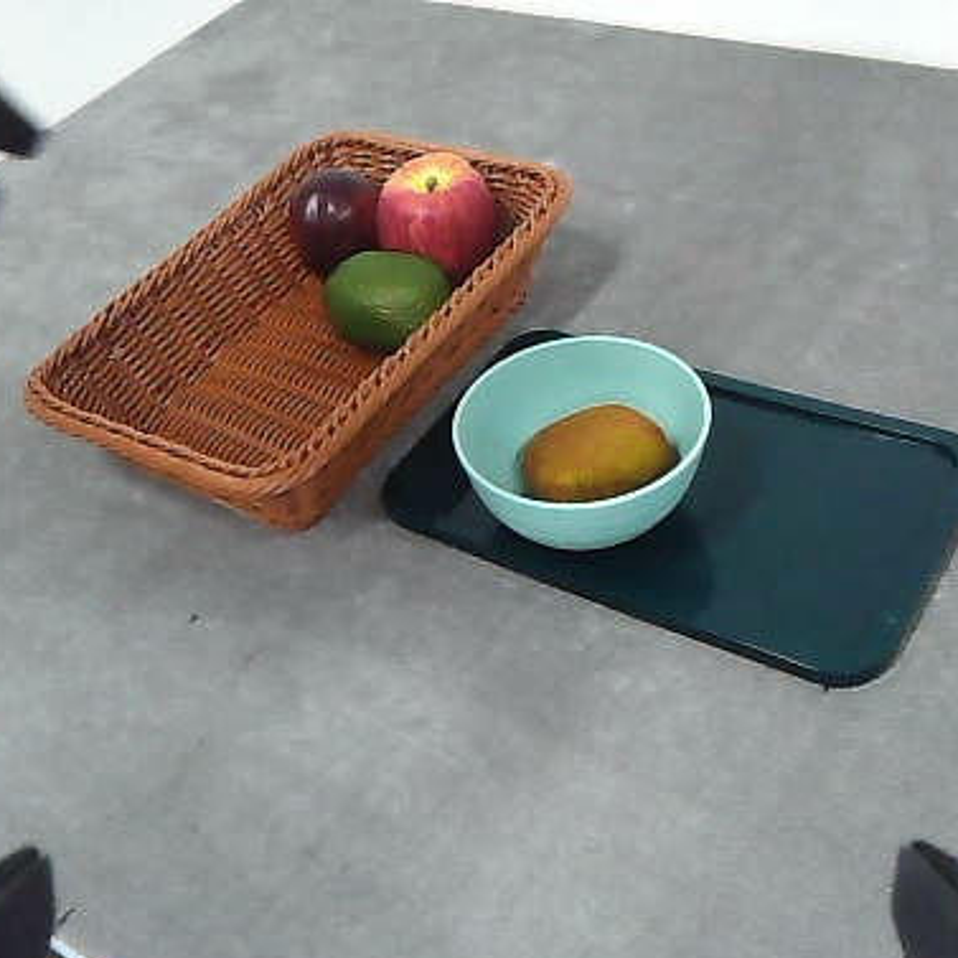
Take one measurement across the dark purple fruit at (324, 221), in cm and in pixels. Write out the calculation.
Physical size ≈ 5.2 cm
Edges: (290, 221), (374, 221)
Size in pixels = 374 − 290 = 84 px
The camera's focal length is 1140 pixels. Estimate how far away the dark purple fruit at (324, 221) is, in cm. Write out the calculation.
Depth = focal length × physical size / size in pixels = 1140 × 5.2 / 84 = 70.6 cm
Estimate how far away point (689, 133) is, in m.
0.792
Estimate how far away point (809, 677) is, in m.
0.491
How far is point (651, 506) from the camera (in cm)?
51.7
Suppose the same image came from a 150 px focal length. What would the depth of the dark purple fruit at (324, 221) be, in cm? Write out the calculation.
Depth = focal length × physical size / size in pixels = 150 × 5.2 / 84 = 9.3 cm
